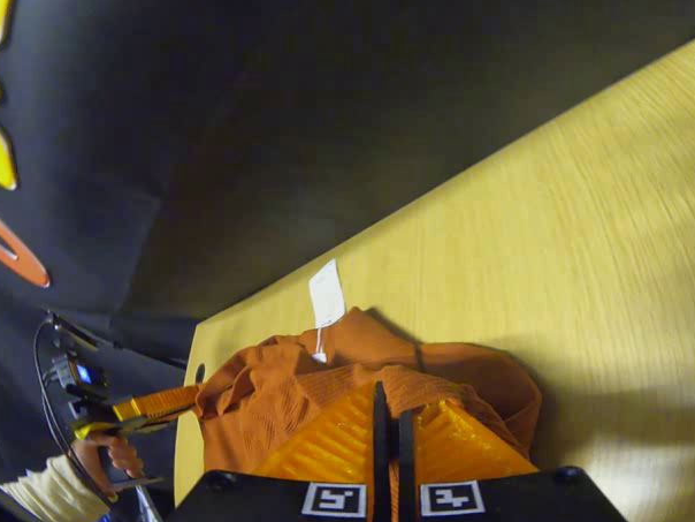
> Nearer to camera: the spot at column 582, row 168, or the spot at column 81, row 244?
spot at column 582, row 168
> What depth would a depth sensor at the camera report for the spot at column 274, row 142? Measure in cm. No need to be exact. Number only.
22
> dist the spot at column 135, row 5 to the spot at column 495, row 167? Measure in cm. No need to be exact. Number only.
27
> How far would I have to move to get from the spot at column 302, row 100 to the spot at column 274, row 142 in a straight line? Measure in cm. No need to be exact. Number only.
4
